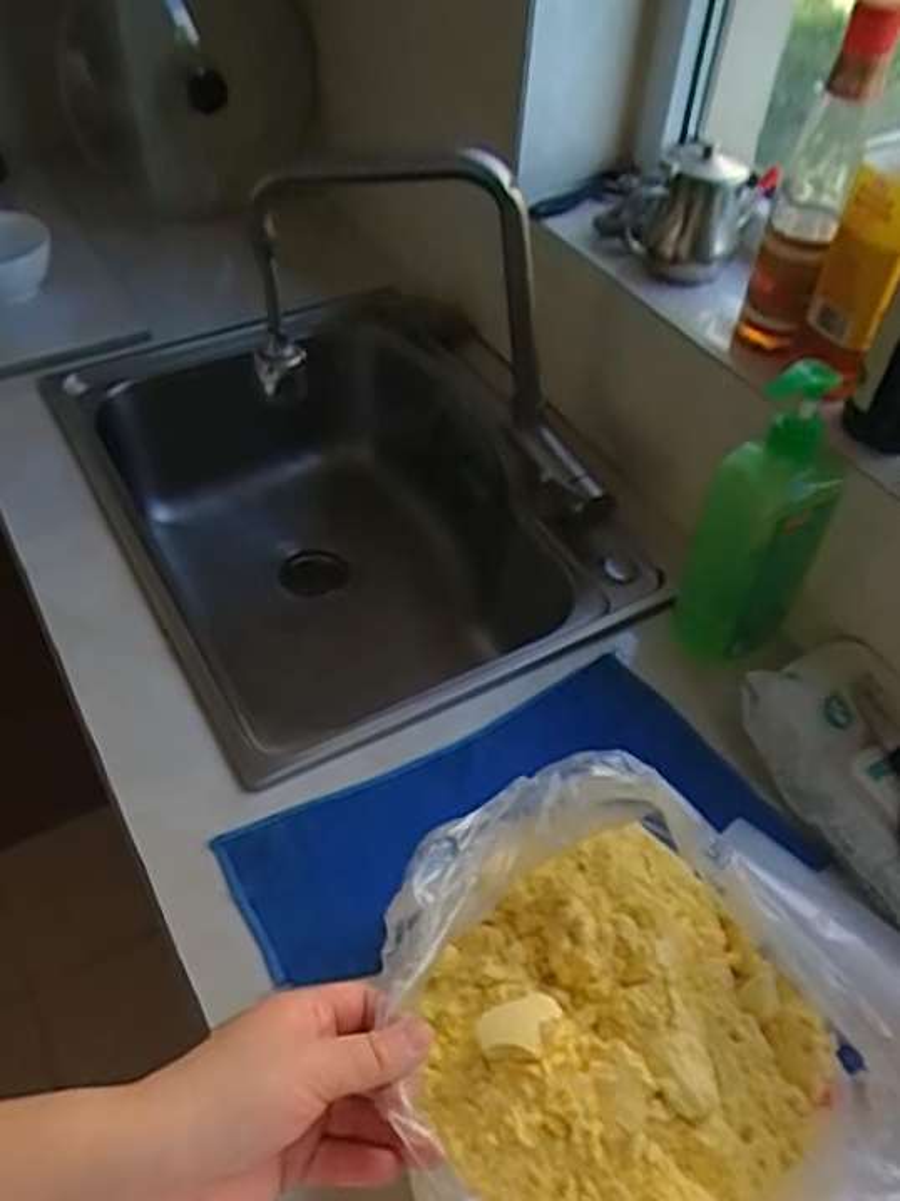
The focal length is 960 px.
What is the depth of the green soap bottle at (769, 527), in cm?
73.1
